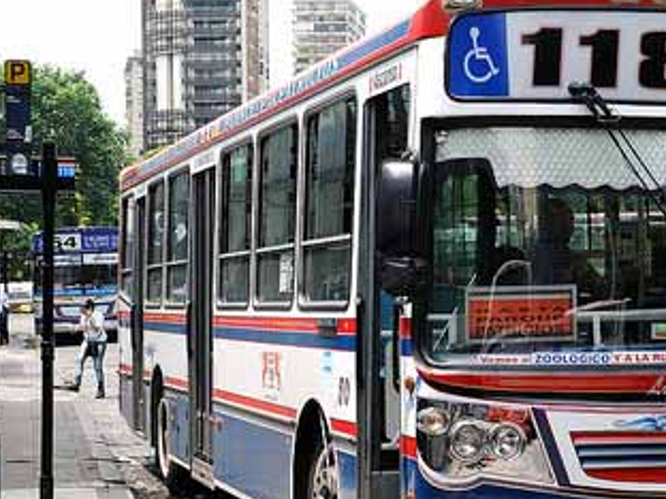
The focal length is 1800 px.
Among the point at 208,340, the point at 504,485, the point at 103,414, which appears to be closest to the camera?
the point at 504,485

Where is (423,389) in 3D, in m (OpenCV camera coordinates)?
(0.41, 0.63, 8.08)

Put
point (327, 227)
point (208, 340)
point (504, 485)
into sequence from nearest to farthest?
point (504, 485) → point (327, 227) → point (208, 340)

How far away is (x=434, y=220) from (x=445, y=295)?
346mm

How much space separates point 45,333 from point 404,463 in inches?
212

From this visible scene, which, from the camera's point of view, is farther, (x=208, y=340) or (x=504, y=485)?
(x=208, y=340)

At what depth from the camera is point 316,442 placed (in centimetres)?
1037

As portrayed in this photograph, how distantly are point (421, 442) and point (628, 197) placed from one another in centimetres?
148

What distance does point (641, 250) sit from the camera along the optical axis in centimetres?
823

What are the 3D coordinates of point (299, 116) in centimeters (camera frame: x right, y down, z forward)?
(-20, -80, 1087)

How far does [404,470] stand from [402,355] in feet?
1.77

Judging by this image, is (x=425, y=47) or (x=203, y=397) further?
(x=203, y=397)

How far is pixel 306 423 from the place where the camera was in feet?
34.5

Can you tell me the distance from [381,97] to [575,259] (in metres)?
1.53

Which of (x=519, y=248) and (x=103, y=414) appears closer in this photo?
(x=519, y=248)

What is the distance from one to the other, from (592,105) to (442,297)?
1.12 m

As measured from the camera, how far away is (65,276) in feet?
188

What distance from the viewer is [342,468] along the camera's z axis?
31.3ft

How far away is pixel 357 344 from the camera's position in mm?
9166

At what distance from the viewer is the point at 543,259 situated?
8.17 metres

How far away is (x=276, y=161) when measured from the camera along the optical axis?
11.5 m

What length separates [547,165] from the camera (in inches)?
324

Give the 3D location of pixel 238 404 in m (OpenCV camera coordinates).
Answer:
(-0.65, 1.07, 12.43)
